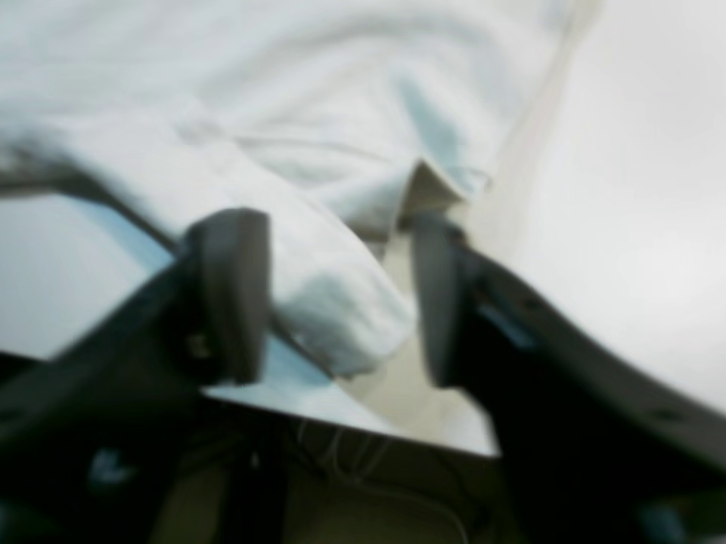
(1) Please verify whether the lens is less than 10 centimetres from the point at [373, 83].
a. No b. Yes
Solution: a
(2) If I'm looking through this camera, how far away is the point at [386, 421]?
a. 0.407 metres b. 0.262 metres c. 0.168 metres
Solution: c
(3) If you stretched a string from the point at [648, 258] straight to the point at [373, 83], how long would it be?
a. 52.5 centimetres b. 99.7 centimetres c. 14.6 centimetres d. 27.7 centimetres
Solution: c
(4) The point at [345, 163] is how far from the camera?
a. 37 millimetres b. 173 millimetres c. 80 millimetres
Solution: b
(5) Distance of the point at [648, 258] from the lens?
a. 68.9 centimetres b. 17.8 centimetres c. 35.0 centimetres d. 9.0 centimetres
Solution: b
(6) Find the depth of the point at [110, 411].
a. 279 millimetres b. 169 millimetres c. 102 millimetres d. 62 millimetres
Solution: d
